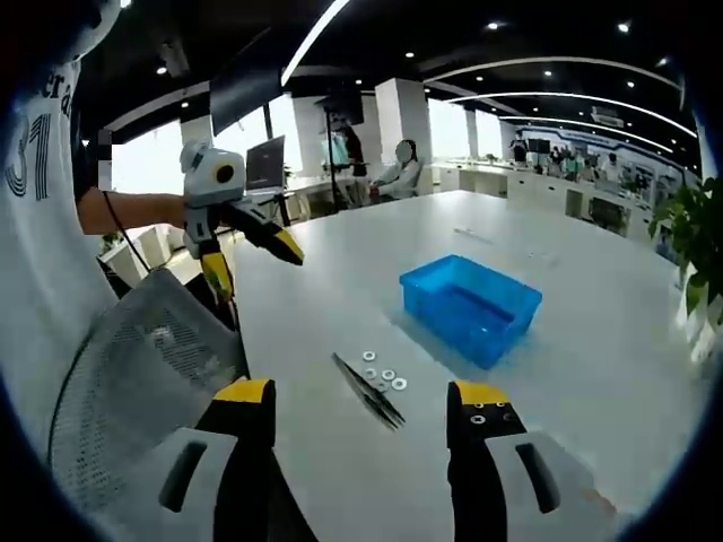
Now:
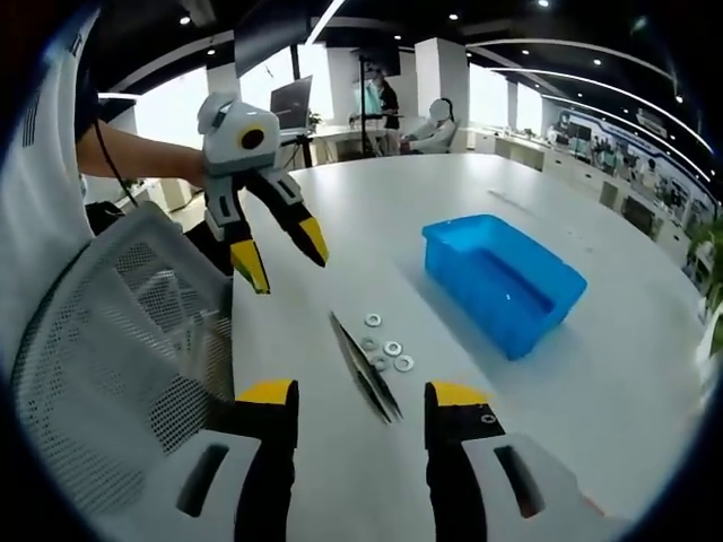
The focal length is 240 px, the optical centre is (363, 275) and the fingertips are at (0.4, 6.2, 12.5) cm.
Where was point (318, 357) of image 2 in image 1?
[329, 389]
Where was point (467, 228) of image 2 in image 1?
[436, 270]
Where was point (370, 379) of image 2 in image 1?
[375, 399]
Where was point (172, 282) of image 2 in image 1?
[189, 338]
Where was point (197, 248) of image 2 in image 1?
[205, 308]
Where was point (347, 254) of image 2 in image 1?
[335, 304]
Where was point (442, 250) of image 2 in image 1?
[416, 292]
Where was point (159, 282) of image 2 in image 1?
[178, 338]
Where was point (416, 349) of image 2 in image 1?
[406, 372]
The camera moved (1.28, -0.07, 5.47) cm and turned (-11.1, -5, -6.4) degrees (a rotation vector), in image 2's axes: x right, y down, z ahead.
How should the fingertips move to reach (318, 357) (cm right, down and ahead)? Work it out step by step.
In image 1: (329, 389)
Lens distortion: too large to triangulate
Depth by eye ≈ 19.4 cm
Right of the camera ≈ -3.9 cm
Down from the camera ≈ 7.0 cm
From the fingertips = (right, down, depth) - fingertips = (-3.9, 7.0, 19.4) - (0.4, 6.2, 12.5) = (-4.3, 0.8, 6.9) cm
If I closed now, would that point be between the fingertips? no
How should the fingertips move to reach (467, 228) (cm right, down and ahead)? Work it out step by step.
In image 1: (436, 270)
Lens distortion: small
With the camera's turn undone = (436, 270) rotated by (11.1, 5, 6.4) degrees = (464, 232)
Shift in y = 232 - 228 = 4 px, too small to triangulate
Depth by eye ≈ 28.0 cm
Right of the camera ≈ 13.1 cm
Down from the camera ≈ -6.0 cm
From the fingertips = (right, down, depth) - fingertips = (13.1, -6.0, 28.0) - (0.4, 6.2, 12.5) = (12.7, -12.2, 15.5) cm
If I closed now, would that point be between the fingertips? no
